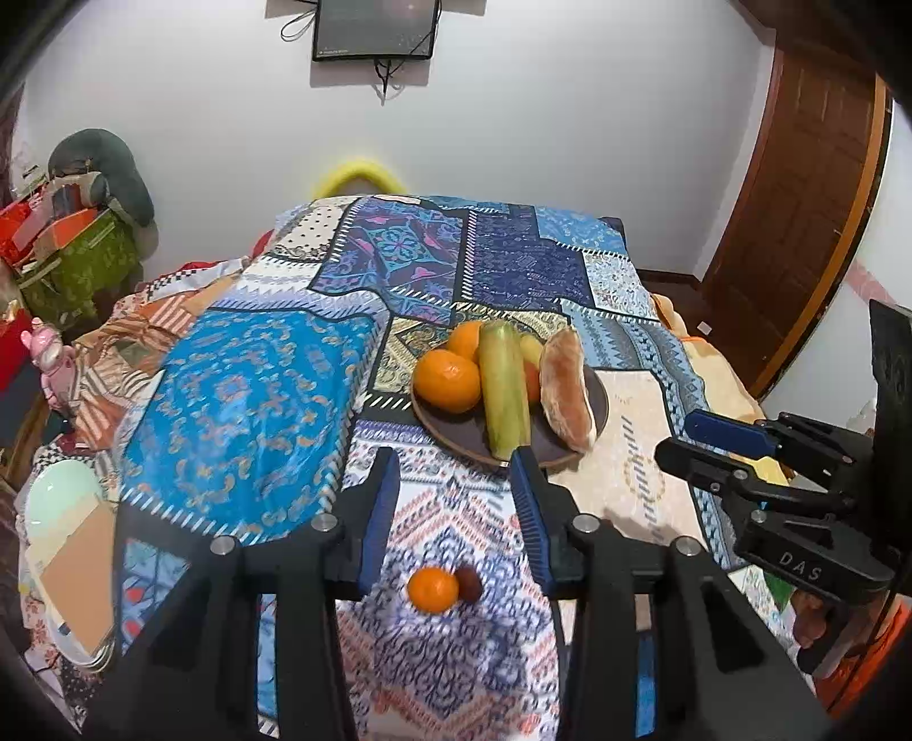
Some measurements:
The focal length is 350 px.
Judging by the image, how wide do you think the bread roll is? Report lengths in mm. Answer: about 41 mm
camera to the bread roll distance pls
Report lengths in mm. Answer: about 284 mm
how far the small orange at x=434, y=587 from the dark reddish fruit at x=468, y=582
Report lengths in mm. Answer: about 27 mm
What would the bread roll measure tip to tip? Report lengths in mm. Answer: about 100 mm
